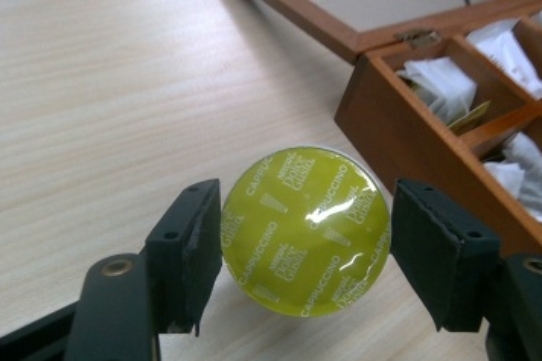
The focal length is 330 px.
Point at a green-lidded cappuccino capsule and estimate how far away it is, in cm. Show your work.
Pixel: (305, 214)
Edge pixels: (306, 146), (306, 316)
Apparent size = 316 - 146 = 170 px
Real size ≈ 5.0 cm
Depth = focal length · real size / apparent size = 330 · 5.0 / 170 = 9.7 cm
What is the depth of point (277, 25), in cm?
25.1
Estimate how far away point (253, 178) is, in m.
0.103
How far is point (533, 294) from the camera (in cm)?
5.7
